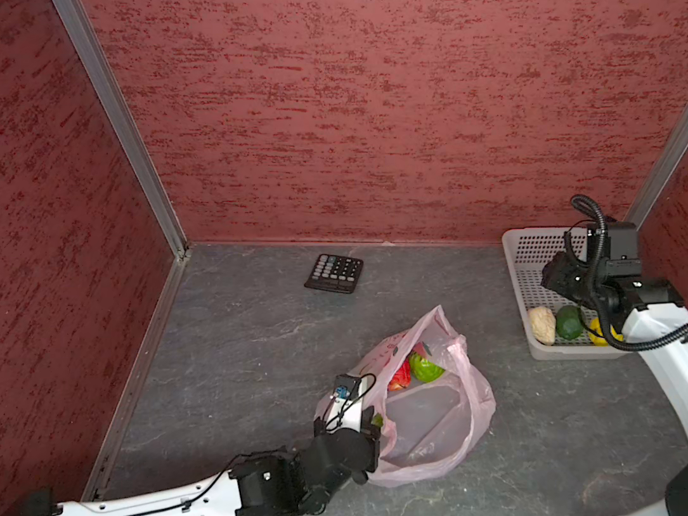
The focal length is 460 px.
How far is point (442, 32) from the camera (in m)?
0.847
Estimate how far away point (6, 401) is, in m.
0.692
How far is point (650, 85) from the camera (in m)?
0.938
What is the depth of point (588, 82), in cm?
92.6
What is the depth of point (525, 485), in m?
0.853
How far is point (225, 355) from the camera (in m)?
1.031
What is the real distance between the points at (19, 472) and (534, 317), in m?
0.971
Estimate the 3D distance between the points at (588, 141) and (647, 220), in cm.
29.5
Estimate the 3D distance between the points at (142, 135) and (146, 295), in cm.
36.8
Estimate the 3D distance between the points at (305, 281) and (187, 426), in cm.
41.5
